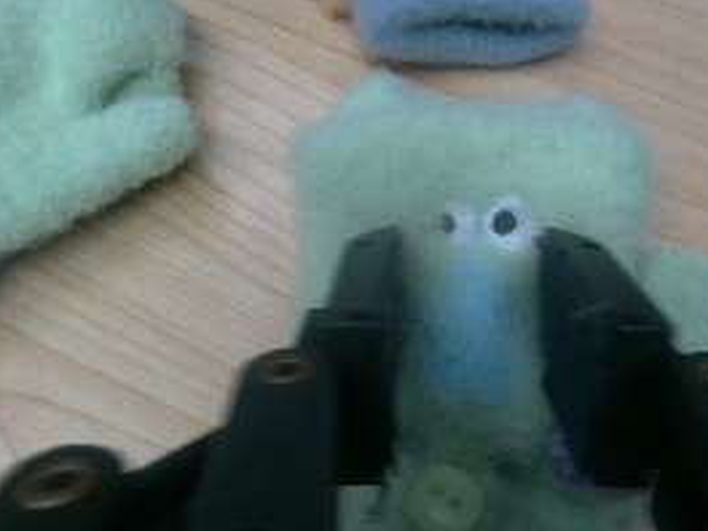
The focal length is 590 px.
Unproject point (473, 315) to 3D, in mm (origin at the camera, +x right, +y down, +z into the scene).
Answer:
(18, 8, 88)

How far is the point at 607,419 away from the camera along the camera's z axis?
6.9cm

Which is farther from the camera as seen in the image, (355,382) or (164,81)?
(164,81)

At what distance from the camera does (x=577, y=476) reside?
7.6 cm

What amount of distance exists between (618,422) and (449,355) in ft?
0.09

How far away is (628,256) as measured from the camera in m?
0.09

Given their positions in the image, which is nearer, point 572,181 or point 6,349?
point 572,181

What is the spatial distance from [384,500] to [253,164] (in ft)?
0.29

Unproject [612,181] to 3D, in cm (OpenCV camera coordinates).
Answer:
(4.1, -1.3, 8.7)

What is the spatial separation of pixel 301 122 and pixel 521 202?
7.4 centimetres

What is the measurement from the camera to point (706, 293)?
9.1 centimetres

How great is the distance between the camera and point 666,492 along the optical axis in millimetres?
63

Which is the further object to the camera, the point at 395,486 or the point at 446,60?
the point at 446,60

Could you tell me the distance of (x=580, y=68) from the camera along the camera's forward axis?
148mm

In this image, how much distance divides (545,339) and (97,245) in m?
0.10

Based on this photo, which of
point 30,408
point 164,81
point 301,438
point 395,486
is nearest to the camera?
point 301,438

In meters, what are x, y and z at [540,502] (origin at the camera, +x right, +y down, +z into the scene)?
(0.026, 0.033, 0.079)

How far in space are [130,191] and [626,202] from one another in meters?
0.11

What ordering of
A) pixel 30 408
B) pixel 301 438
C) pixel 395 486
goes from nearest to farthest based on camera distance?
pixel 301 438, pixel 395 486, pixel 30 408

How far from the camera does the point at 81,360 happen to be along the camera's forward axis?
122 mm

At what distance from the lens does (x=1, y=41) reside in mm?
131

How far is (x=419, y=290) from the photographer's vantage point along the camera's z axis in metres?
0.09

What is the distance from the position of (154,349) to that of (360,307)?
65 mm
